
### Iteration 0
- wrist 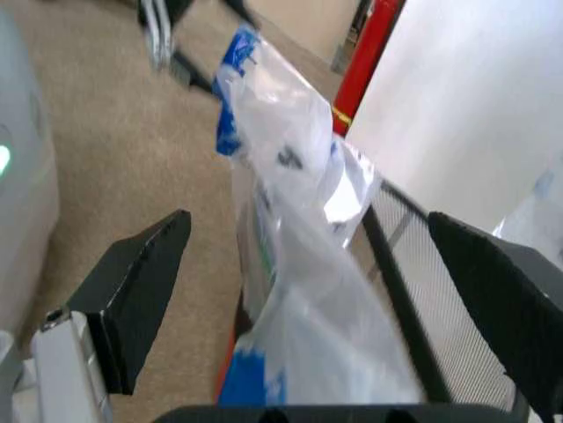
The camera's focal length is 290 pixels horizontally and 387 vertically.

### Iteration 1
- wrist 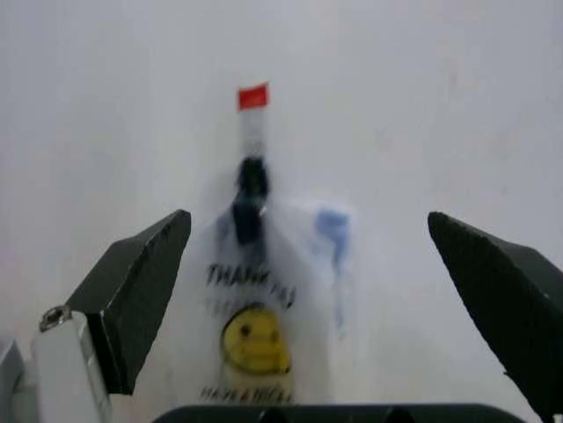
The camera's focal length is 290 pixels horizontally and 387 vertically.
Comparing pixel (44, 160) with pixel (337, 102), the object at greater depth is pixel (44, 160).
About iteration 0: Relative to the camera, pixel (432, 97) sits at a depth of 667 millimeters.
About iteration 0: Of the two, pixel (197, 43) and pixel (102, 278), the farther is pixel (197, 43).
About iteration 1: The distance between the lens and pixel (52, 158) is 577 millimeters.
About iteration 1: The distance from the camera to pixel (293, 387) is 425 millimeters.
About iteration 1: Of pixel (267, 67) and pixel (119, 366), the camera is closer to pixel (119, 366).
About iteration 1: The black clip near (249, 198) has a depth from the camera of 415 millimeters.
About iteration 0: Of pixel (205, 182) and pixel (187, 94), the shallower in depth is pixel (205, 182).
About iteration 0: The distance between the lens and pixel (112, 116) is 628 millimeters.
